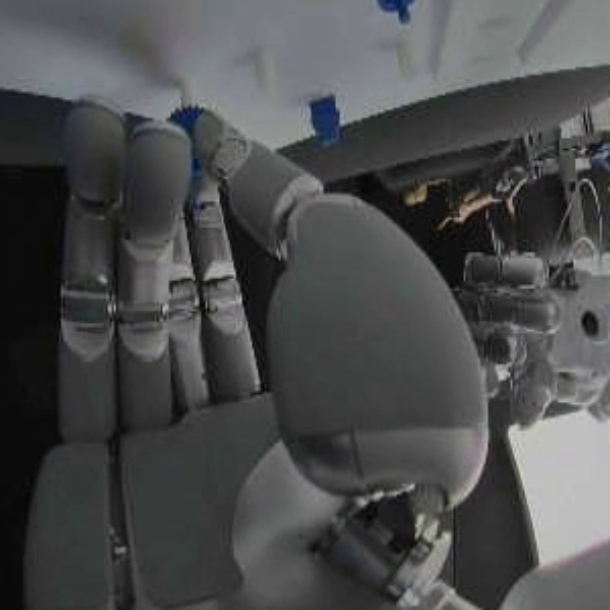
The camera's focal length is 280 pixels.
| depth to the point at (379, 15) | 8.7 cm. |
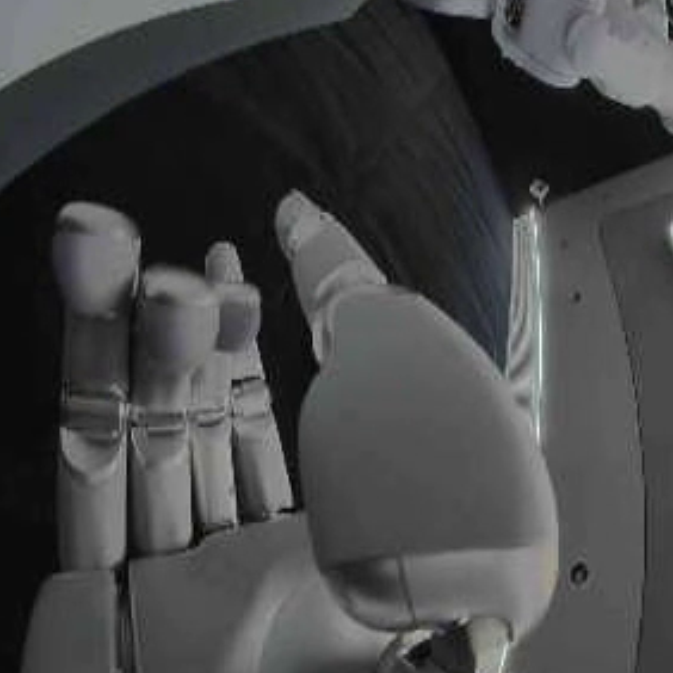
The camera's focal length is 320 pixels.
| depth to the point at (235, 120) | 77.7 cm. |
